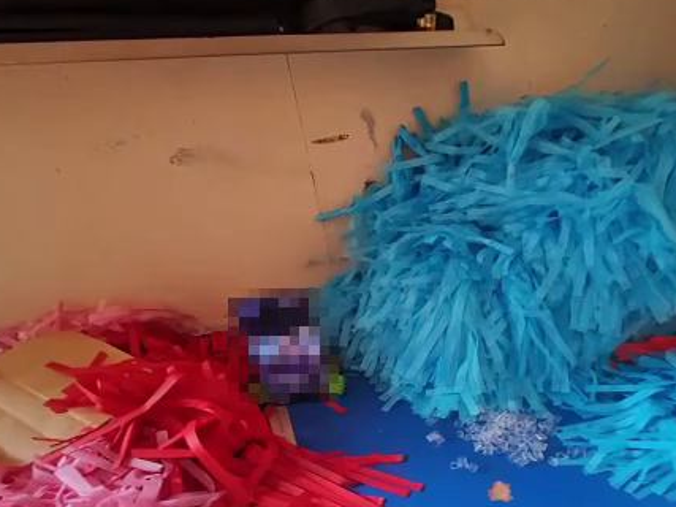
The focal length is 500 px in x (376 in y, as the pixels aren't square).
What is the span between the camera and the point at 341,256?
68.6 cm

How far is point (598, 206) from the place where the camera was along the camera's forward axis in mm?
475

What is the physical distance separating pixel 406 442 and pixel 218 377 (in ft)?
0.703

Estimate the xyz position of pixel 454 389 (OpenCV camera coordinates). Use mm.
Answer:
(123, 189, 509)

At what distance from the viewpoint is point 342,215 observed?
678mm

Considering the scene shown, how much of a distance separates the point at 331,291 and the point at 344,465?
31.0 cm

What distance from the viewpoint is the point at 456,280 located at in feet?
1.790

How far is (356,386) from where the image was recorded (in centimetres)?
56.7

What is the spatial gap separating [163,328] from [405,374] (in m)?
0.325

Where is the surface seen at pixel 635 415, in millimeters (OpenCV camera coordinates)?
(307, 211, 445)

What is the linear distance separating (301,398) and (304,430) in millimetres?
50

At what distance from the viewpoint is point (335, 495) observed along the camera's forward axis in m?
0.406

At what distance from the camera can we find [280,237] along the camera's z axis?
681mm

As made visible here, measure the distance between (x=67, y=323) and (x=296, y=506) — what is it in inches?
16.44

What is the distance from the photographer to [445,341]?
521 mm

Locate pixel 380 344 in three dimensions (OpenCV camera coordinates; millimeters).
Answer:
(47, 135, 573)

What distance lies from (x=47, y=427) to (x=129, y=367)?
113mm

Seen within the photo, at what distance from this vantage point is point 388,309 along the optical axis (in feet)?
1.882
